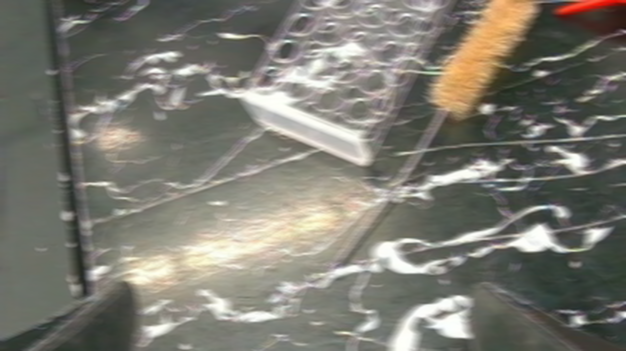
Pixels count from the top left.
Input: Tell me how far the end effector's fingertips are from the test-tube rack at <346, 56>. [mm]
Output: 239
